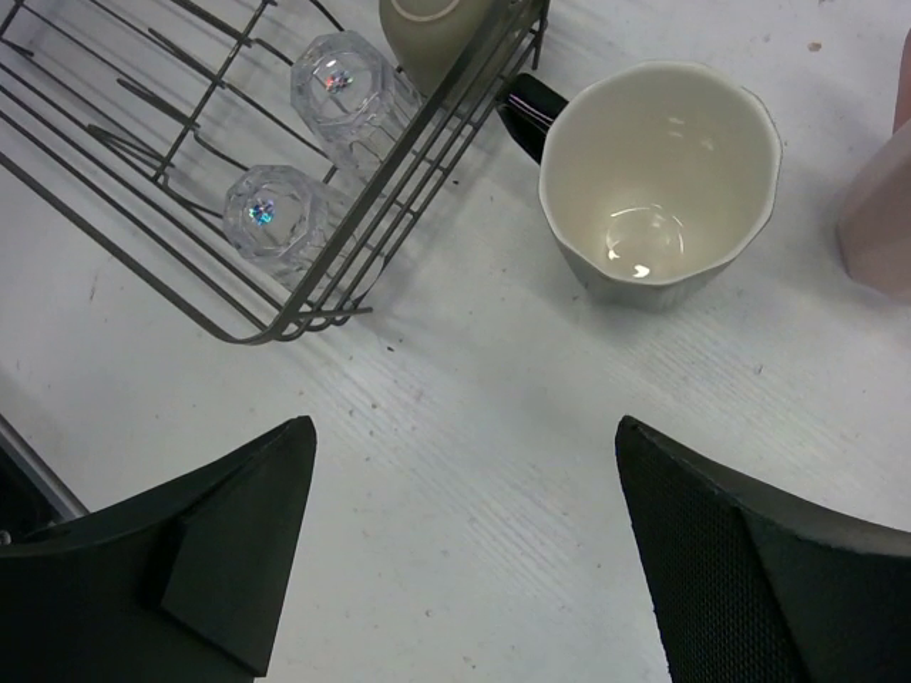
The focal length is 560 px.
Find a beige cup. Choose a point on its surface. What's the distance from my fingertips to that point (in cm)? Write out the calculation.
Where the fingertips would meet: pixel (461, 417), depth ≈ 14.9 cm
Beige cup: pixel (659, 162), depth ≈ 22.2 cm
Forward = object depth − fingertip depth = 22.2 − 14.9 = 7.3 cm
Right of the fingertips ≈ 7.8 cm
Down from the fingertips ≈ -9.3 cm
Straight-line distance = √(forward² + right² + down²) = √(7.3² + 7.8² + (-9.3)²) = 14.2 cm
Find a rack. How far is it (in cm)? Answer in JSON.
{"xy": [108, 88], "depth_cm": 40.4}
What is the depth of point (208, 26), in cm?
38.8
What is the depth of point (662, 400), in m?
0.30
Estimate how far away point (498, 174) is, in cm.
32.8
